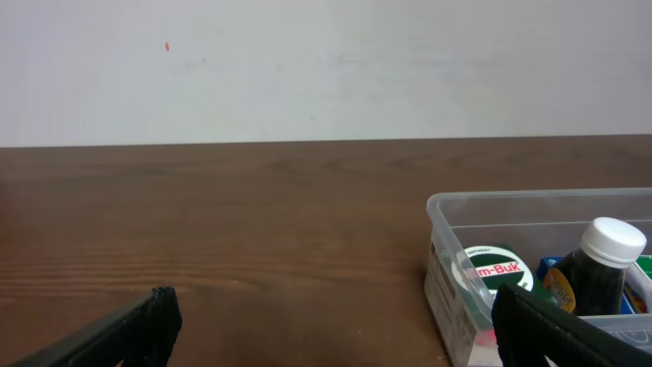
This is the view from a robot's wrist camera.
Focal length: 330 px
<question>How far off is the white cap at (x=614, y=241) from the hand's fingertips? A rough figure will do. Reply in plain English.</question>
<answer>The white cap at (x=614, y=241) is located 8 in from the end effector's fingertips.</answer>
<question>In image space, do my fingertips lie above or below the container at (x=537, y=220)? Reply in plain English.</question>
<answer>In the picture, the fingertips are below the container at (x=537, y=220).</answer>
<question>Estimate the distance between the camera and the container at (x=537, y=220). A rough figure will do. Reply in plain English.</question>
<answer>Relative to the camera, the container at (x=537, y=220) sits at a depth of 12 in.</answer>
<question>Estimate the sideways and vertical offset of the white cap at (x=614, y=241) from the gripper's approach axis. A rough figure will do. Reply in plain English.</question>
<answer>In the end effector's frame, pointing the fingers straight at the white cap at (x=614, y=241) calls for a shift of 7 in to the right and 2 in down.</answer>
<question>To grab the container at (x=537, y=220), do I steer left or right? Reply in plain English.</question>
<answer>To center on the container at (x=537, y=220), the arm must translate right.</answer>
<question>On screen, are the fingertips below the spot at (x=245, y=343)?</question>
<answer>No.</answer>
